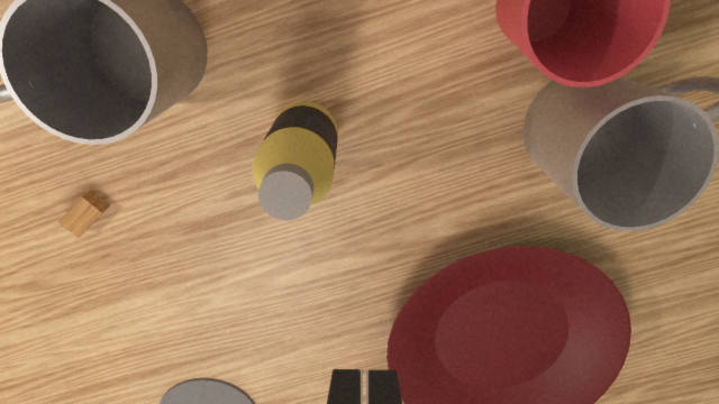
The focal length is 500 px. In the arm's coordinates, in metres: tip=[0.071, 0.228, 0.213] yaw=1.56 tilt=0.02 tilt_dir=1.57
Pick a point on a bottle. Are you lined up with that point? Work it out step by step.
Bottle: at (296, 161)
Spot straight below the gripper: (358, 132)
Error right in the picture: about -0.037 m
Error up in the picture: about 0.015 m (as if seen from straight overhead; perspective puts the point's pixel below the landing spot)
Picture right, in the arm's axes = (cos(yaw), sin(yaw)) = (cos(1.56), sin(1.56)) = (0.011, 1.000)
Picture up, in the arm's axes = (-sin(yaw), cos(yaw)) = (-1.000, 0.011)
Move = error right * picture right + error up * picture up = -0.037 * (0.011, 1.000) + 0.015 * (-1.000, 0.011) = (-0.015, -0.037) m
Goal = tip + move = (0.071, 0.228) + (-0.015, -0.037) = (0.056, 0.191) m
Distance to move = sqrt((-0.015)^2 + (-0.037)^2) = 0.040 m
Lined up (within 0.02 m)? 0.040 >= 0.02, so no
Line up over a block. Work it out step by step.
Block: at (83, 213)
Spot straight below the gripper: (358, 132)
Error right in the picture: about -0.222 m
Error up in the picture: about -0.063 m
Picture right, in the arm's axes = (cos(yaw), sin(yaw)) = (cos(1.56), sin(1.56)) = (0.011, 1.000)
Picture up, in the arm's axes = (-sin(yaw), cos(yaw)) = (-1.000, 0.011)
Move = error right * picture right + error up * picture up = -0.222 * (0.011, 1.000) + (-0.063) * (-1.000, 0.011) = (0.061, -0.223) m
Goal = tip + move = (0.071, 0.228) + (0.061, -0.223) = (0.132, 0.005) m
Distance to move = sqrt(0.061^2 + (-0.223)^2) = 0.231 m
Lined up already (within 0.02 m)? 0.231 >= 0.02, so no
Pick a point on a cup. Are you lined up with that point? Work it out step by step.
Cup: at (583, 36)
Spot straight below the gripper: (358, 132)
Error right in the picture: about 0.148 m
Error up in the picture: about 0.077 m
Picture right, in the arm's axes = (cos(yaw), sin(yaw)) = (cos(1.56), sin(1.56)) = (0.011, 1.000)
Picture up, in the arm's axes = (-sin(yaw), cos(yaw)) = (-1.000, 0.011)
Move = error right * picture right + error up * picture up = 0.148 * (0.011, 1.000) + 0.077 * (-1.000, 0.011) = (-0.075, 0.149) m
Goal = tip + move = (0.071, 0.228) + (-0.075, 0.149) = (-0.004, 0.377) m
Distance to move = sqrt((-0.075)^2 + 0.149^2) = 0.167 m
Lined up (within 0.02 m)? 0.167 >= 0.02, so no
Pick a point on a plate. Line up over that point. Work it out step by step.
Plate: at (511, 331)
Spot straight below the gripper: (358, 132)
Error right in the picture: about 0.144 m
Error up in the picture: about -0.190 m
Picture right, in the arm's axes = (cos(yaw), sin(yaw)) = (cos(1.56), sin(1.56)) = (0.011, 1.000)
Picture up, in the arm's axes = (-sin(yaw), cos(yaw)) = (-1.000, 0.011)
Move = error right * picture right + error up * picture up = 0.144 * (0.011, 1.000) + (-0.190) * (-1.000, 0.011) = (0.192, 0.142) m
Goal = tip + move = (0.071, 0.228) + (0.192, 0.142) = (0.263, 0.370) m
Distance to move = sqrt(0.192^2 + 0.142^2) = 0.239 m
Lined up already (within 0.02 m)? 0.239 >= 0.02, so no
